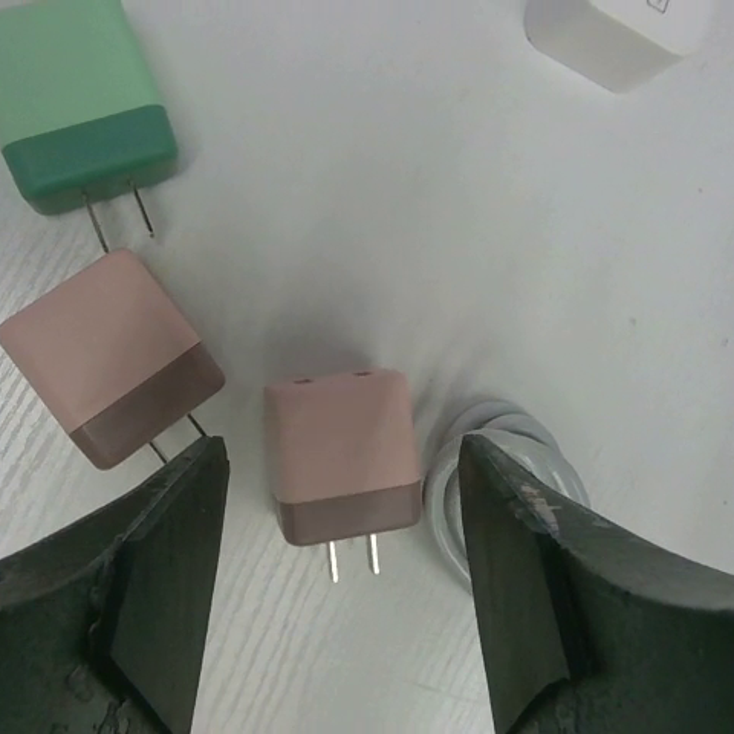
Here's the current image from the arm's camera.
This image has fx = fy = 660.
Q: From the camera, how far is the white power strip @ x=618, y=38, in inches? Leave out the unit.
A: 8.1
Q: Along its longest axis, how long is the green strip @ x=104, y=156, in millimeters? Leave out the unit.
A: 39
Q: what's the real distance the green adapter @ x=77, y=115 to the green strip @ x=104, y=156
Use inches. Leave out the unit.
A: 0.4
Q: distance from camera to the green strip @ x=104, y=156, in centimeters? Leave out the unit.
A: 16.2
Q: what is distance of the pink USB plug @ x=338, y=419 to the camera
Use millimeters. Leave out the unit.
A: 169
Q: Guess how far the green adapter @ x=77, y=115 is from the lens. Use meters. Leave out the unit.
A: 0.158
